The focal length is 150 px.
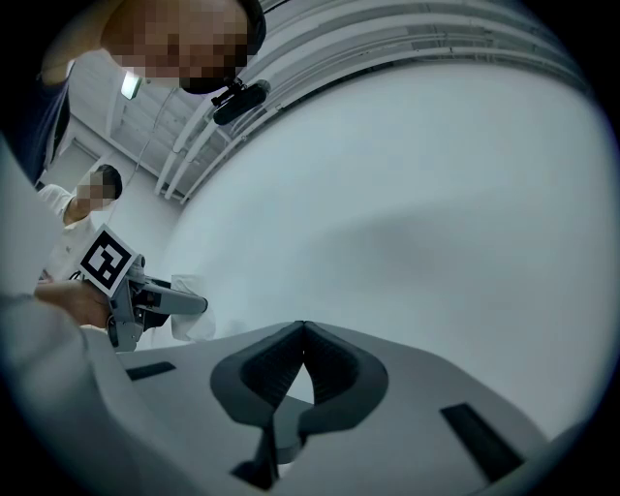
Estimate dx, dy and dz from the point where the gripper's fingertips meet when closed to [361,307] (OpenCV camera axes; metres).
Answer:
(0.069, 0.016, 0.055)

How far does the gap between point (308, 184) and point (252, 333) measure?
12.14 inches

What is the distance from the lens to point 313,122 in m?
0.504

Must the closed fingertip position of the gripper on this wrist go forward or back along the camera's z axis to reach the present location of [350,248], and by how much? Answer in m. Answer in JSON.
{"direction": "forward", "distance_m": 0.094}

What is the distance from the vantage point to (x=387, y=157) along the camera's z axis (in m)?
0.234

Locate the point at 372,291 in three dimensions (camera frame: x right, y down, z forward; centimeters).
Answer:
(7.4, 5.0, 16.3)

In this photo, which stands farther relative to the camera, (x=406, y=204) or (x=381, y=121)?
(x=381, y=121)

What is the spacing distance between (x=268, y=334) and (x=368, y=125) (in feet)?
1.600

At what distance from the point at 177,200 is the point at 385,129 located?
92.53 inches

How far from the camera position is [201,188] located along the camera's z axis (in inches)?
51.64

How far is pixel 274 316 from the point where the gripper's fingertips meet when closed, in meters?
0.131

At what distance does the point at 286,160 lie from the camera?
1.438 ft

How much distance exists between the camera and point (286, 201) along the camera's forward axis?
33.0 cm

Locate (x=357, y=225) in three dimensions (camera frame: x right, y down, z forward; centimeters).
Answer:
(7.1, -3.5, 21.0)

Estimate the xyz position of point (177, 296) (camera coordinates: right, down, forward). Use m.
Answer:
(-0.174, 0.063, 0.149)

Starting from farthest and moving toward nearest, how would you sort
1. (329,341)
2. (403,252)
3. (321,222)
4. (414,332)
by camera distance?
(321,222) → (403,252) → (414,332) → (329,341)

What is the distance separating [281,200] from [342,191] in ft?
0.514

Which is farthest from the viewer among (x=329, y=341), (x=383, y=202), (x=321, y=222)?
(x=321, y=222)

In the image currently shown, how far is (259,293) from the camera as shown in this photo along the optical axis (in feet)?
0.829

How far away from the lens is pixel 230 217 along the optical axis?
0.468 m

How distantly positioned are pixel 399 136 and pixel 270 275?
39.4 centimetres

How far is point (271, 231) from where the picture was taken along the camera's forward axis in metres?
0.308

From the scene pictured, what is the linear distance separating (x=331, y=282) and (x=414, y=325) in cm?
11.2

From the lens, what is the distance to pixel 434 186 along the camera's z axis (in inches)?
6.59

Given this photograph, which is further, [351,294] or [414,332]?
[351,294]

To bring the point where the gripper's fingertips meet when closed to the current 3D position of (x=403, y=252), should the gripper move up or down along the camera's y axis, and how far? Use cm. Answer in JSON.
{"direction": "up", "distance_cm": 4.9}
